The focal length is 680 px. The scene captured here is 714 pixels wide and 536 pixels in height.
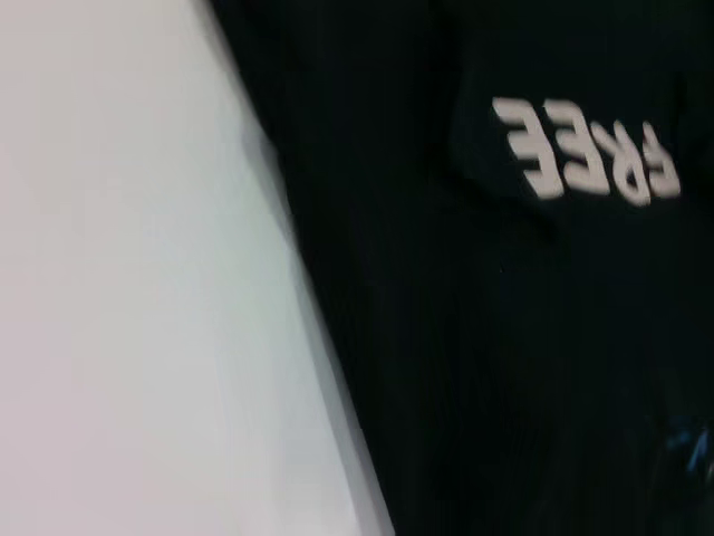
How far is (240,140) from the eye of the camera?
0.832 feet

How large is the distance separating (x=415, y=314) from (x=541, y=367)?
68 mm

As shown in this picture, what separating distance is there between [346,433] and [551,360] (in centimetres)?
10.8

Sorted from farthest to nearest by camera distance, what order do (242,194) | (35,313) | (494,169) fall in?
(494,169)
(242,194)
(35,313)

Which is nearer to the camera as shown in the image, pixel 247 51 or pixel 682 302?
pixel 247 51

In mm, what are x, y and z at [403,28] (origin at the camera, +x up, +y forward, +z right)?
(112, 314, 25)

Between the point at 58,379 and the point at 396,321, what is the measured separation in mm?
121

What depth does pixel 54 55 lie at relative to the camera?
22.2 centimetres

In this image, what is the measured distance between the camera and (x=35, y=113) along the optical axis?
0.213 meters

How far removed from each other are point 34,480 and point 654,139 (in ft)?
1.238

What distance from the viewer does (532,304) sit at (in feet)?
0.997

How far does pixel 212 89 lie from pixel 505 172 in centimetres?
14.1

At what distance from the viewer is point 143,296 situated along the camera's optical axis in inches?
8.50

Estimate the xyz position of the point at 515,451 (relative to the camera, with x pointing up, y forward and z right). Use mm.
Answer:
(-72, 271, 66)

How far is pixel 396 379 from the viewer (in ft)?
0.832

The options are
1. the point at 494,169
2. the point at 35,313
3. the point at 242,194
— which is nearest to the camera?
the point at 35,313

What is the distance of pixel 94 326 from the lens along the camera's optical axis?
0.673ft

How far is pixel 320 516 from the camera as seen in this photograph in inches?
8.95

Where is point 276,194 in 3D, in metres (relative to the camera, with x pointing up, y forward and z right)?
(0.029, 0.255, -0.028)

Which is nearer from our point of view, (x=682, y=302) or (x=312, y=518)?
(x=312, y=518)

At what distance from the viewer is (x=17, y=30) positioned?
21.8cm

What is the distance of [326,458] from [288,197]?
96 millimetres
